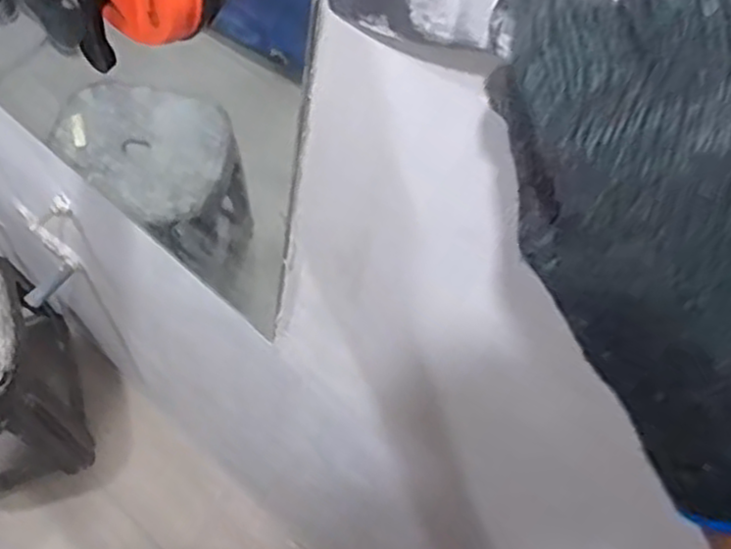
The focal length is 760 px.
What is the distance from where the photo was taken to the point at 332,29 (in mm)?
375

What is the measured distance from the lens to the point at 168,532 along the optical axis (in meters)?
1.417

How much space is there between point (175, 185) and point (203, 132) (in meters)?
0.114

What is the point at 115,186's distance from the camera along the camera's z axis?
4.116 ft

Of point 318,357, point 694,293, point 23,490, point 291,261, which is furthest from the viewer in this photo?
point 23,490

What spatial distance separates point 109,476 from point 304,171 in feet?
3.845

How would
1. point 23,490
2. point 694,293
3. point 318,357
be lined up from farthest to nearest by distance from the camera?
point 23,490 > point 318,357 > point 694,293

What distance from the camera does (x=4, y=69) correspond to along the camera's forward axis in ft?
5.774

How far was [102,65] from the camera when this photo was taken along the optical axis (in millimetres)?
441

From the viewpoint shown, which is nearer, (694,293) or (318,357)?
(694,293)

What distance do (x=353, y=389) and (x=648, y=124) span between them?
1.695 feet

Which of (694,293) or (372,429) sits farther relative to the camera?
(372,429)

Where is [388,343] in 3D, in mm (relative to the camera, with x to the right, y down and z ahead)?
(13, 52, 581)

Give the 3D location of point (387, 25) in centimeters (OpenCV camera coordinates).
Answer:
(0.6, -10.7, 34.2)

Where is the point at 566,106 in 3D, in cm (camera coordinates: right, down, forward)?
(4.9, -4.3, 21.5)

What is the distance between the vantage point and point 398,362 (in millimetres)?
594

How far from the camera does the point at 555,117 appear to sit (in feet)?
0.715

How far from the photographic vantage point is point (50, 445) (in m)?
1.296

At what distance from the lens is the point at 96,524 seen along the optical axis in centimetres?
141.3

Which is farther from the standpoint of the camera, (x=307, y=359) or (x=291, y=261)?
(x=307, y=359)

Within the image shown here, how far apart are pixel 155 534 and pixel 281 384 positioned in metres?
0.793

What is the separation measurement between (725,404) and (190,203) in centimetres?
112.4

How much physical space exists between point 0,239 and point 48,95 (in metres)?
0.486
